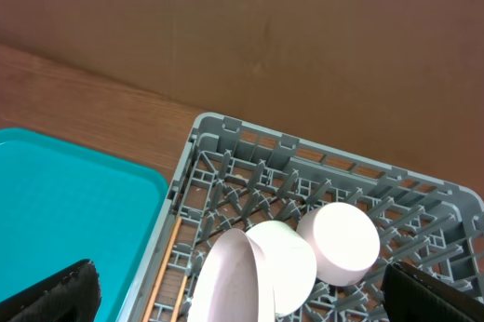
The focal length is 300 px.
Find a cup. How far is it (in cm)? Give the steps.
Pixel: (335, 228)
Edges: (325, 205), (359, 280)
Apparent span = √((359 - 325)² + (280 - 205)²) = 82 px
Physical span ≈ 10.5 cm
Depth = focal length × physical span / apparent span = 300 × 10.5 / 82 = 38.4 cm
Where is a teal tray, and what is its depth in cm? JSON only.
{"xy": [54, 205], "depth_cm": 44.1}
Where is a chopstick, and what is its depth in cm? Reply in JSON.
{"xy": [179, 222], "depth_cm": 44.4}
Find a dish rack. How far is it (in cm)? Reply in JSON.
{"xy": [257, 176], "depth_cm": 48.5}
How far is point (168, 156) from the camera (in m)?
0.531
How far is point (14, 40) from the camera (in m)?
0.584
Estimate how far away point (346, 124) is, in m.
0.552
